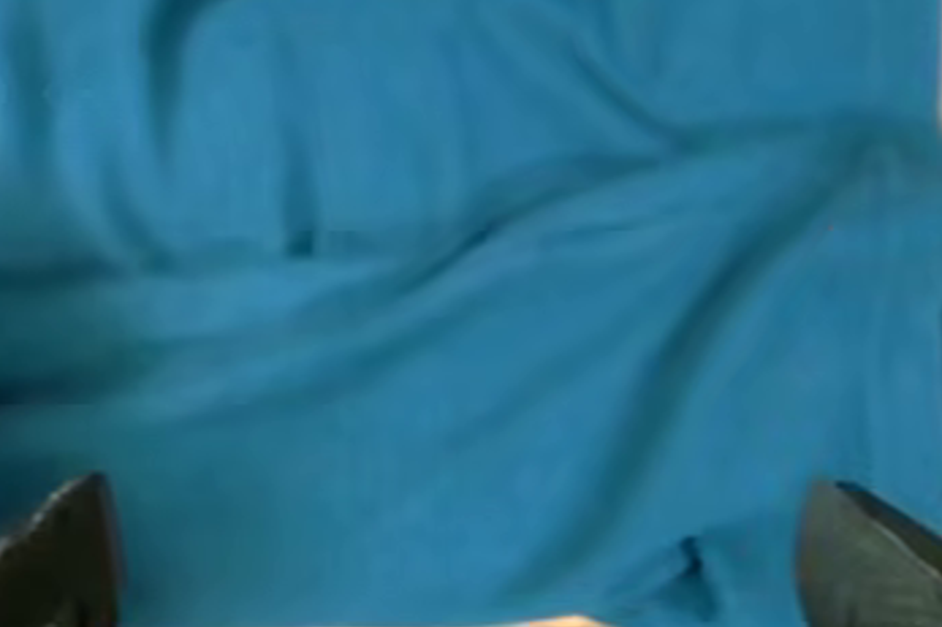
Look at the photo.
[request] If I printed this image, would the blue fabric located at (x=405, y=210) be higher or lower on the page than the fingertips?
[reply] higher
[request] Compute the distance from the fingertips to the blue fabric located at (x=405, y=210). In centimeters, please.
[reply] 22.5
